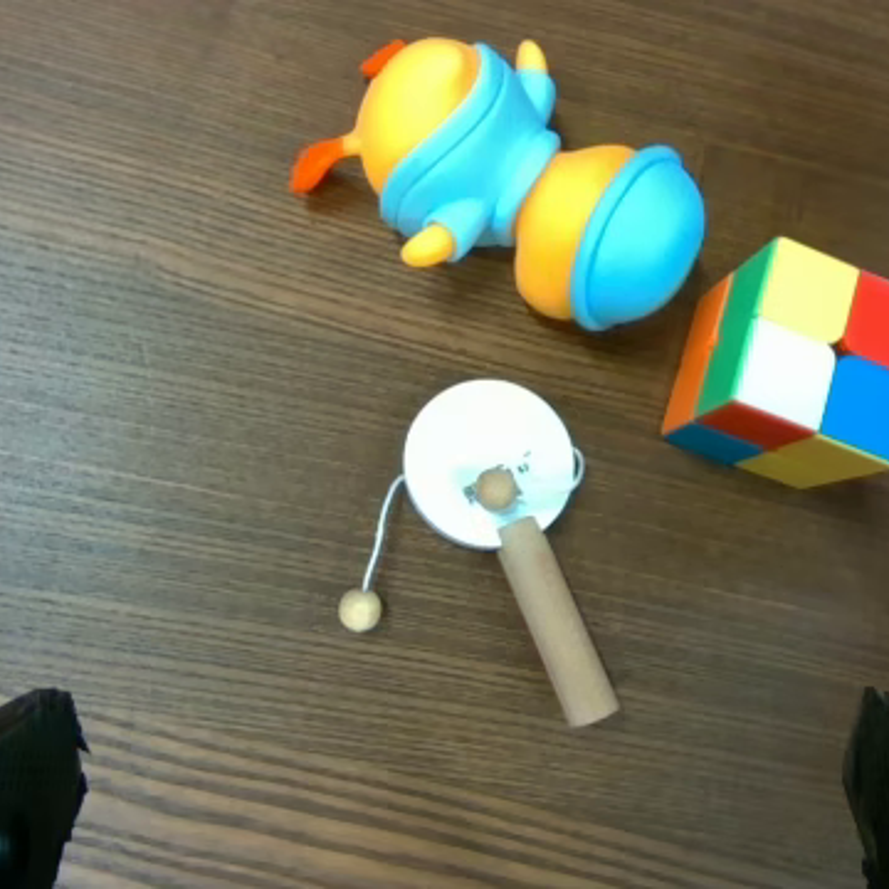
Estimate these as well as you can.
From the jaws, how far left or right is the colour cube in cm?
Right: 8.5 cm
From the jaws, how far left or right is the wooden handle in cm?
Right: 2.3 cm
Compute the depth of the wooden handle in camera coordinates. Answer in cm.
Approximately 22.2 cm
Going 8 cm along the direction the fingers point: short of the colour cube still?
Yes
